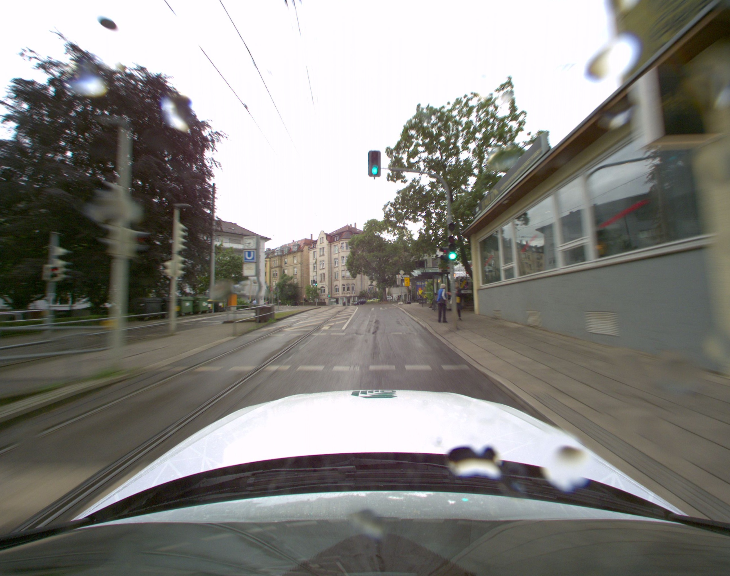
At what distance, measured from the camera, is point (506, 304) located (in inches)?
407

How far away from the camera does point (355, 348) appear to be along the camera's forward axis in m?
7.66

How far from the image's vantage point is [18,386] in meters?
5.46

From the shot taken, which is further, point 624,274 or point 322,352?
point 322,352

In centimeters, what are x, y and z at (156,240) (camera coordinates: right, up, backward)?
(-1365, 289, -1743)

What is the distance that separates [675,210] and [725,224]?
4.54 feet

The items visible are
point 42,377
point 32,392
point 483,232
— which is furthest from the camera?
point 483,232

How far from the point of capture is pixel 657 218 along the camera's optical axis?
5.14 metres

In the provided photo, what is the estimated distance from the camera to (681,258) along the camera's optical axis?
14.2 ft

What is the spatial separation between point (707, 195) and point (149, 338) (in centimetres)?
1612

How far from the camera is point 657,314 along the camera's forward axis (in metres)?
4.73

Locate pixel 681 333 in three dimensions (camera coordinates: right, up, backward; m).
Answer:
(4.97, -0.74, -4.36)

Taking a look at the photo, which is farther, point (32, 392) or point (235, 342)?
point (235, 342)

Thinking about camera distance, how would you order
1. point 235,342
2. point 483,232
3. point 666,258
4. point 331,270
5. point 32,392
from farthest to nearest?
point 331,270
point 483,232
point 235,342
point 32,392
point 666,258

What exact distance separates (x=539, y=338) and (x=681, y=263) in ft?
11.2

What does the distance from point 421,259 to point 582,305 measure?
43.3 metres

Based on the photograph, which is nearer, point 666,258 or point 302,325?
point 666,258

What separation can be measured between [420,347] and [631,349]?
4.26m

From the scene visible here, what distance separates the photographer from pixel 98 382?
498cm

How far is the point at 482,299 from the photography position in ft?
41.7

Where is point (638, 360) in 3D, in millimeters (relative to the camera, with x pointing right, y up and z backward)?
(4867, -1330, -4943)

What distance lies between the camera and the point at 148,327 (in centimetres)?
1550

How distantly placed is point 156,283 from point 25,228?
6.52m
